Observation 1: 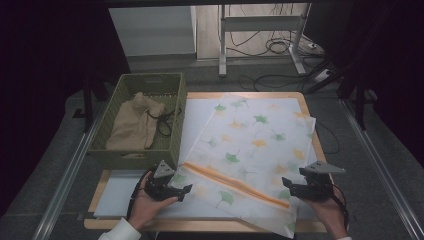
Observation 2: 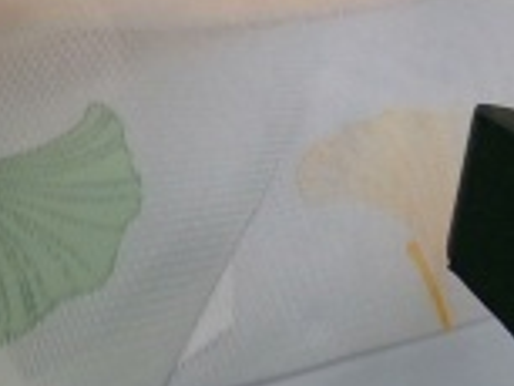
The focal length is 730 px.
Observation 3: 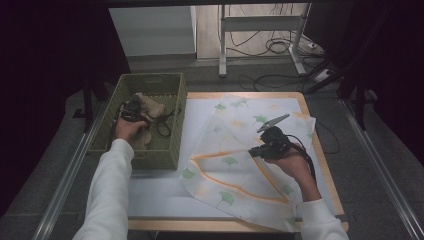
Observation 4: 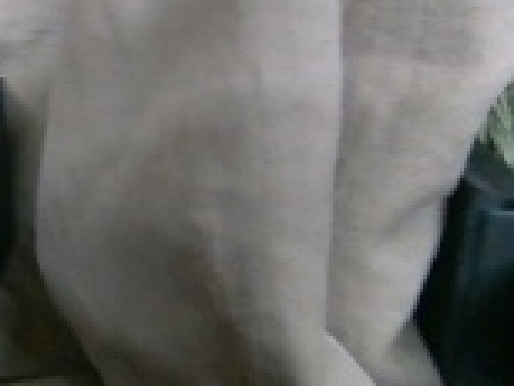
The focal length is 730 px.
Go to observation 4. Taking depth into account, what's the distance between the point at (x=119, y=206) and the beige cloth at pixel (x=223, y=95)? They're about 17mm apart.
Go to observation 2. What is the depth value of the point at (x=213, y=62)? Estimated at 148mm.
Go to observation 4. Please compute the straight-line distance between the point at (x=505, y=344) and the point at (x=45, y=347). Looks like 55mm.
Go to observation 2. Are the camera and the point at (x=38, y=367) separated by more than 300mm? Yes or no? no
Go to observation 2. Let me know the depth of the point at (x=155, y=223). Around 131mm.
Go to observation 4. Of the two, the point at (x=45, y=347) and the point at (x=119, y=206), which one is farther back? Probably the point at (x=45, y=347).
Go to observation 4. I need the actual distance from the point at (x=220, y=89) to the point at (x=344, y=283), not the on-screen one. roughly 24mm
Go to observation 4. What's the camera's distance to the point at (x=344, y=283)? Roughly 75mm.
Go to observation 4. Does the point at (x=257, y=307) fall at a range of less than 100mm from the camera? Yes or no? yes
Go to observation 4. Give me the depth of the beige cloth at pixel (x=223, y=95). The beige cloth at pixel (x=223, y=95) sits about 65mm away.
